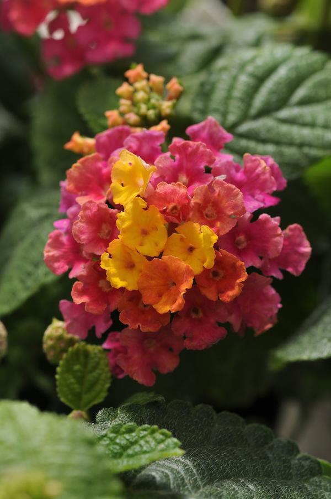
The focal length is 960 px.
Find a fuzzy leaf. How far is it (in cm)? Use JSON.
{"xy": [137, 445], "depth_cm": 13.1}
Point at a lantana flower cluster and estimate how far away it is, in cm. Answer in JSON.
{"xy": [170, 244], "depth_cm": 14.0}
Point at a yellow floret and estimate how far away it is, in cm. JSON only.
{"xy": [142, 227], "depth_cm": 13.9}
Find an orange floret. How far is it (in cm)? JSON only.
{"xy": [165, 283], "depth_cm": 13.9}
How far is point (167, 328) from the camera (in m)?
0.146
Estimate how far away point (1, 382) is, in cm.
19.3
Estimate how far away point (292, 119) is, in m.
0.181
